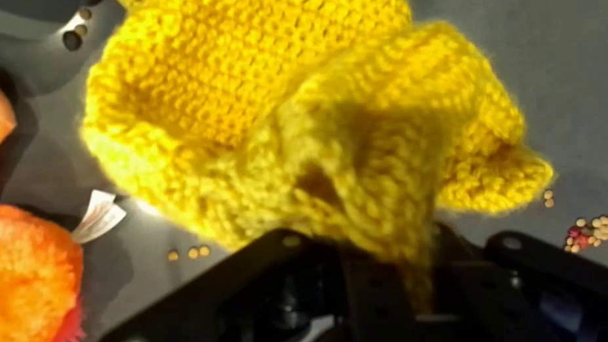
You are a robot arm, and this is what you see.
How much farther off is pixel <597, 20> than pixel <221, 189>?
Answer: 14.4 centimeters.
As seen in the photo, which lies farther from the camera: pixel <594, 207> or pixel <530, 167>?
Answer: Pixel <594, 207>.
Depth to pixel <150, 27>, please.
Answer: 15.0 centimeters.
